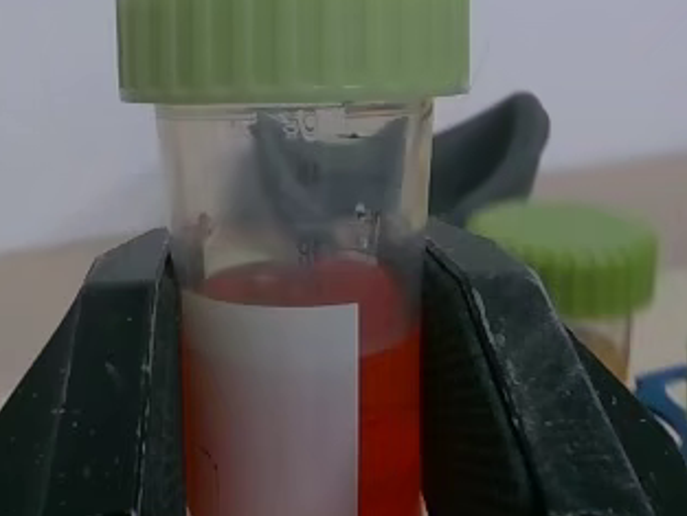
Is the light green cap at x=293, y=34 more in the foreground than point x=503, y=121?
yes
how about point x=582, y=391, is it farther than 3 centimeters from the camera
yes
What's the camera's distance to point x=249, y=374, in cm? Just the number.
7.9
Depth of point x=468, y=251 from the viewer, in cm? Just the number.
8.6
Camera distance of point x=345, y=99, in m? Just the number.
0.071
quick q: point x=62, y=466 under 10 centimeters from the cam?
yes
